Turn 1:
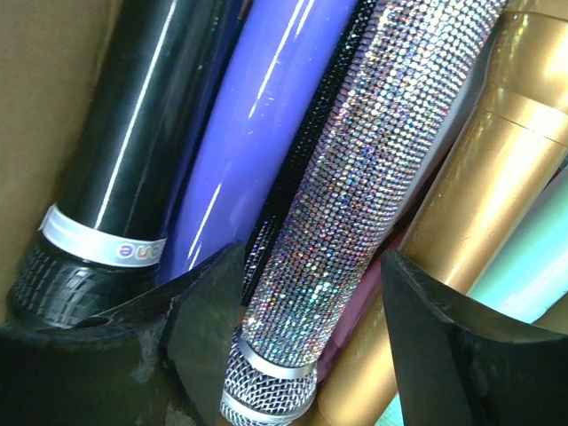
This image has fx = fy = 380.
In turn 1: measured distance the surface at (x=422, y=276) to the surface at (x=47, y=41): 132 millimetres
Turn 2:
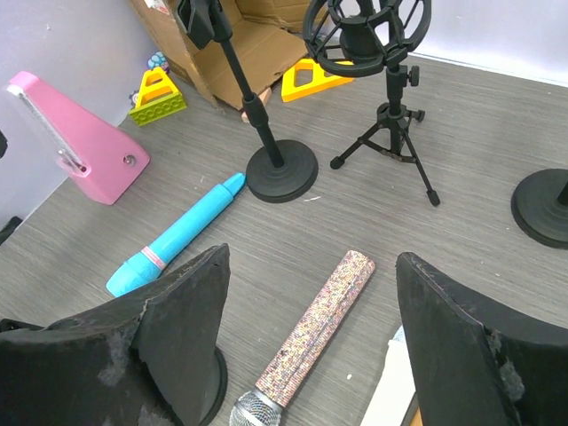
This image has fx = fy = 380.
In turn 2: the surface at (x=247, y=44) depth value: 742 millimetres
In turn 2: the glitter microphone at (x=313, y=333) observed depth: 408 millimetres
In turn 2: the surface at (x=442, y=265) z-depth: 446 millimetres
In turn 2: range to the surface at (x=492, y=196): 474 millimetres
